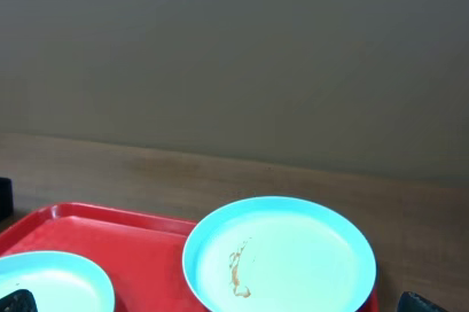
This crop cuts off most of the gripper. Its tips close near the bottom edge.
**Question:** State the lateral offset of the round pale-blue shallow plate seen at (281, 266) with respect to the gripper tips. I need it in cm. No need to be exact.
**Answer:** About 7 cm right, I think.

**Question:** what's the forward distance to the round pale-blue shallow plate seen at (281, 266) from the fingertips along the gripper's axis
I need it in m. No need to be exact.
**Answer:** The round pale-blue shallow plate seen at (281, 266): 0.24 m.

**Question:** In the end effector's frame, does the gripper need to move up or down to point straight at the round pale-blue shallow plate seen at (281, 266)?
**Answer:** In the tool frame, pointing straight at the round pale-blue shallow plate seen at (281, 266) requires the gripper to move down.

